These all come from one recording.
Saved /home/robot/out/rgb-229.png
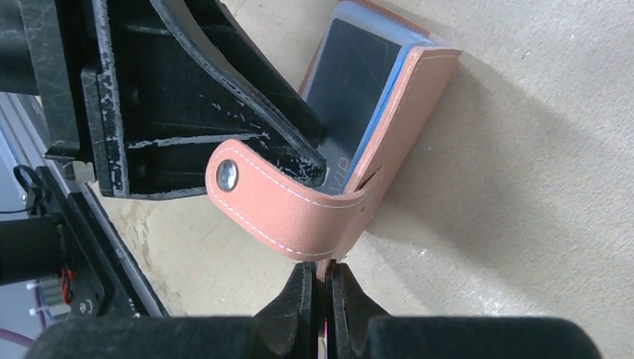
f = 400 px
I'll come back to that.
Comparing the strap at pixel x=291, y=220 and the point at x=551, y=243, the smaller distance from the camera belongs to the strap at pixel x=291, y=220.
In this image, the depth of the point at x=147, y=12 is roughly 13 centimeters.
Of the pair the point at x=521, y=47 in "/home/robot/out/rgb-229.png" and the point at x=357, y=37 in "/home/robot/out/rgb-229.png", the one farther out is the point at x=357, y=37 in "/home/robot/out/rgb-229.png".
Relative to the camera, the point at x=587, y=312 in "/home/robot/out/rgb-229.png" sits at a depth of 15 centimeters.
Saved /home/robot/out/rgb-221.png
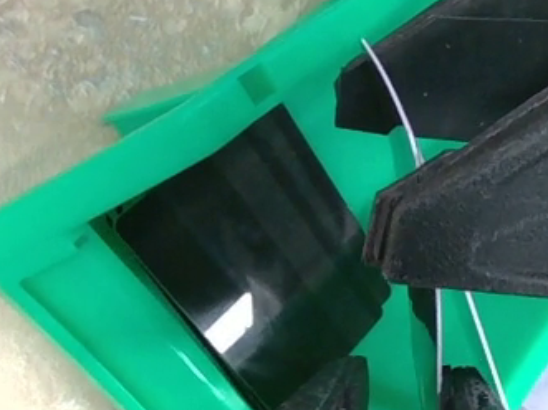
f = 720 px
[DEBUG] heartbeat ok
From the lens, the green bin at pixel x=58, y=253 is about 17 centimeters away.
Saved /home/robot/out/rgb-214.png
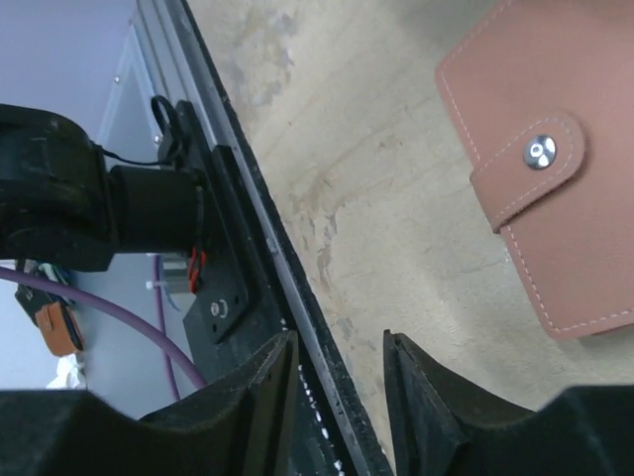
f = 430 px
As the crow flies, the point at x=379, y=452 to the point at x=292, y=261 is 12 centimeters.
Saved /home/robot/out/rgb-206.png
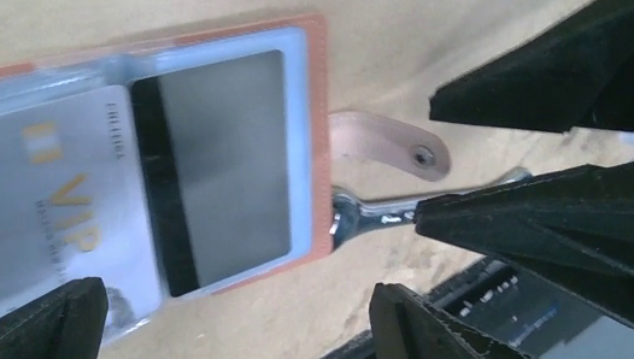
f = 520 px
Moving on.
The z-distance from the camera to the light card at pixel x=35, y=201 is 14 centimeters.
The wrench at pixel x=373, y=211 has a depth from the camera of 25 centimeters.
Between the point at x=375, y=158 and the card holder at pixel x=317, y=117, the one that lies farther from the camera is the point at x=375, y=158.
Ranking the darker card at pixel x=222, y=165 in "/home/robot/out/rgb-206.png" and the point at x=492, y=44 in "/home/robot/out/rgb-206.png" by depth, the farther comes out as the point at x=492, y=44 in "/home/robot/out/rgb-206.png".
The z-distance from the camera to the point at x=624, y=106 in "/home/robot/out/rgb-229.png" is 14 centimeters.
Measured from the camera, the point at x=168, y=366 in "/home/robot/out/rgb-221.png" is 18 centimeters away.
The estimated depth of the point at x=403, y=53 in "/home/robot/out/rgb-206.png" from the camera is 23 centimeters.
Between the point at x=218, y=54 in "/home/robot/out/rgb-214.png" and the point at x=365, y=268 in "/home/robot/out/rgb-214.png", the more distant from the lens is the point at x=218, y=54 in "/home/robot/out/rgb-214.png".
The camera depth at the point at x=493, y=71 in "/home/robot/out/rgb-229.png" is 17 centimeters.
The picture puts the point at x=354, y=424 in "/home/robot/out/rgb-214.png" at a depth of 22 centimeters.
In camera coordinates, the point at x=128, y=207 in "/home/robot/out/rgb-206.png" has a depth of 16 centimeters.
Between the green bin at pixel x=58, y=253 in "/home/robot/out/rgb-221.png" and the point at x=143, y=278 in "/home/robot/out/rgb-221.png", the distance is 2 centimeters.
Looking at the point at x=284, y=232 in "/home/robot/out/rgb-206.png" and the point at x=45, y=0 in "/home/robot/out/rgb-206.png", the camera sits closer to the point at x=45, y=0 in "/home/robot/out/rgb-206.png".
